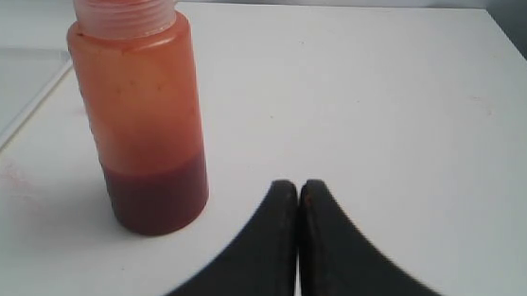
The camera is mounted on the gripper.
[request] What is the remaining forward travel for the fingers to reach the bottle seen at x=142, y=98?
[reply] 15.6 cm
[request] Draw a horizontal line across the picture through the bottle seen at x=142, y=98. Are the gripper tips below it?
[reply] yes
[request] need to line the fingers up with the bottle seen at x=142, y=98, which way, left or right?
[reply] left
